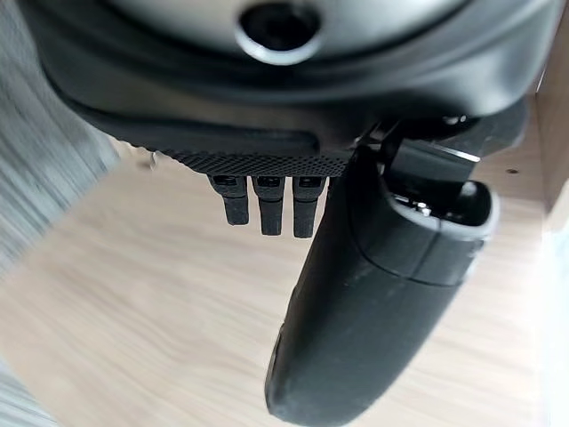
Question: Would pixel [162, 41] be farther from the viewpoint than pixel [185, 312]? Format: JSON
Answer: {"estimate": false}

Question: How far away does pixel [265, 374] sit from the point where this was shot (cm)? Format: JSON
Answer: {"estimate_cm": 28.7}

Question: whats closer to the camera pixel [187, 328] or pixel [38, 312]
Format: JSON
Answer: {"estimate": "pixel [187, 328]"}

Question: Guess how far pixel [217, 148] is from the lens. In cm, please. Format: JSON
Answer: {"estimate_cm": 6.2}

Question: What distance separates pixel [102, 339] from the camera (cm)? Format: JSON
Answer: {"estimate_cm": 34.7}

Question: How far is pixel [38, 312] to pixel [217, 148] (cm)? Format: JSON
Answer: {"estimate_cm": 51.0}

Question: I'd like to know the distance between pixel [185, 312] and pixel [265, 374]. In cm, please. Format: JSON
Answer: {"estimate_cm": 13.2}

